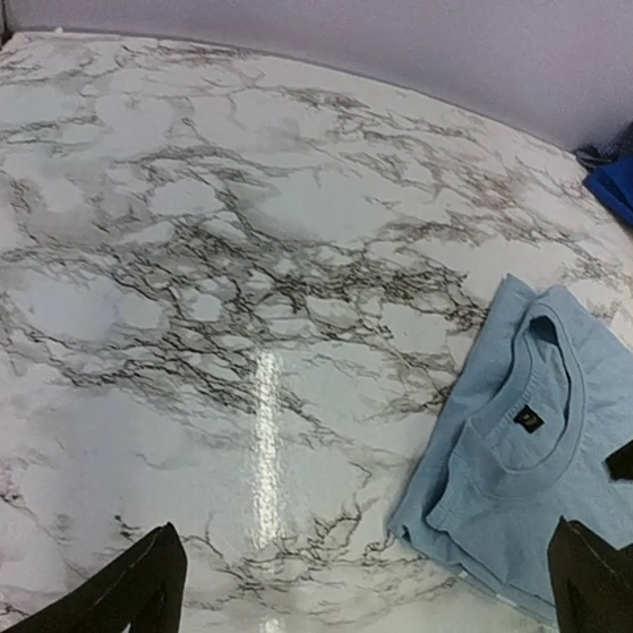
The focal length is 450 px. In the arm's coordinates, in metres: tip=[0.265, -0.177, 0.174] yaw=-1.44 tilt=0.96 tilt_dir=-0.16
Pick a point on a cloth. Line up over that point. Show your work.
Cloth: at (549, 394)
Spot straight below the gripper: (259, 543)
Error right in the picture ≈ 0.219 m
Error up in the picture ≈ 0.107 m
Picture right, in the arm's axes = (cos(yaw), sin(yaw)) = (cos(-1.44), sin(-1.44)) = (0.130, -0.991)
Picture up, in the arm's axes = (-sin(yaw), cos(yaw)) = (0.991, 0.130)
Move = error right × picture right + error up × picture up = 0.219 × (0.130, -0.991) + 0.107 × (0.991, 0.130) = (0.135, -0.203) m
Target = tip + move = (0.265, -0.177) + (0.135, -0.203) = (0.400, -0.380) m
Length of the move = √(0.135² + (-0.203)²) = 0.244 m
Lined up before the move (within 0.02 m)? 0.244 ≥ 0.02, so no
